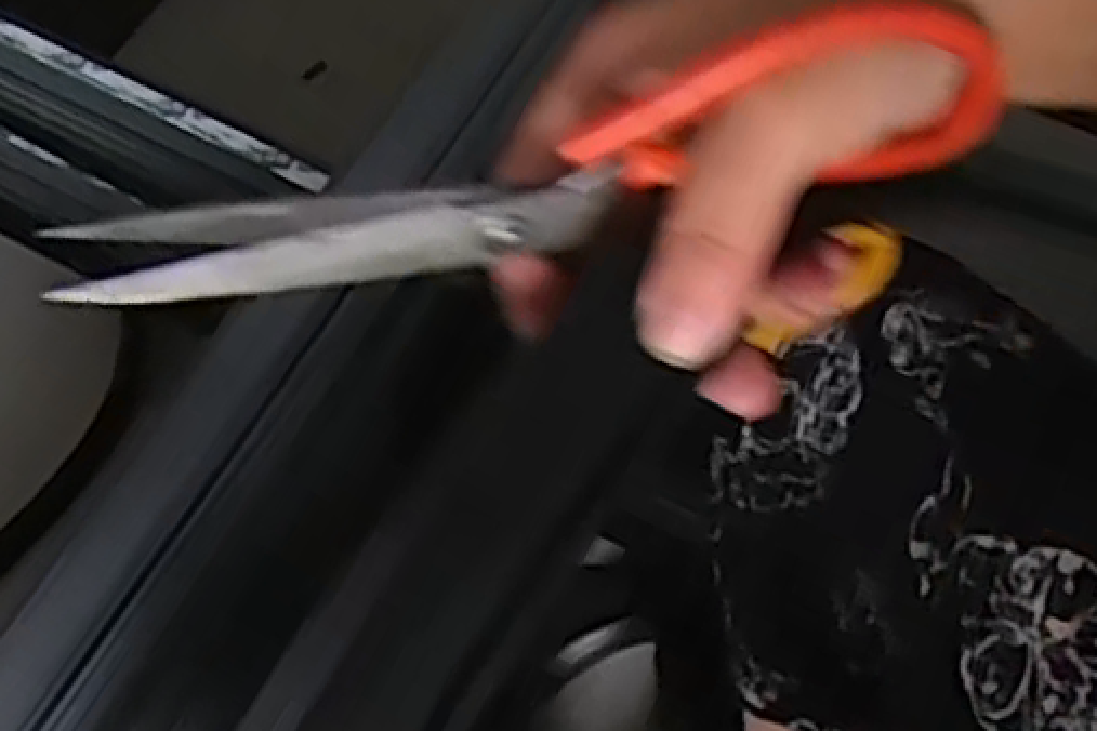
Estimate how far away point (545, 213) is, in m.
0.269
